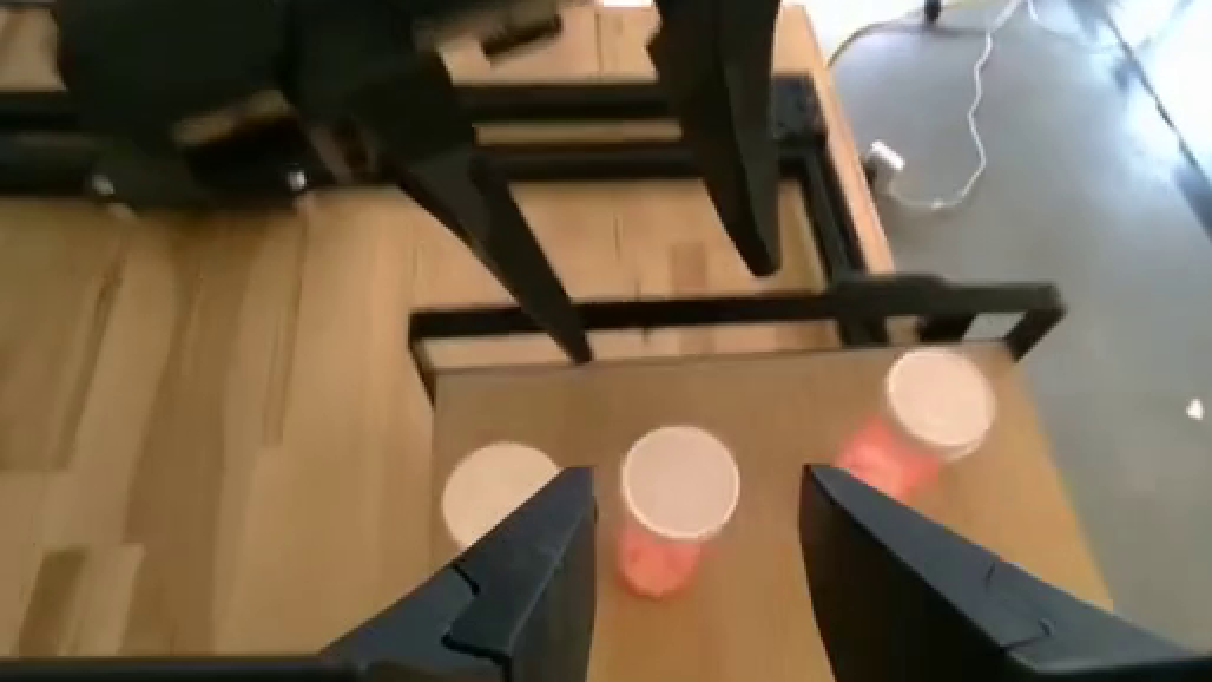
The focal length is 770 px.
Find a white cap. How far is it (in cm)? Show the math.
Position in the image: (939, 397)
Opposite edges: (901, 358), (983, 439)
Apparent span = sqrt((983 - 901)**2 + (439 - 358)**2) = 115 px
True span ~ 2.7 cm
Distance from the camera = focal length * true span / apparent span = 770 * 2.7 / 115 = 18.1 cm
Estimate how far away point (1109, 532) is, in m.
1.301
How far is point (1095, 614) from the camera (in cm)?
6.5
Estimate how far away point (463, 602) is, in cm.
6.6
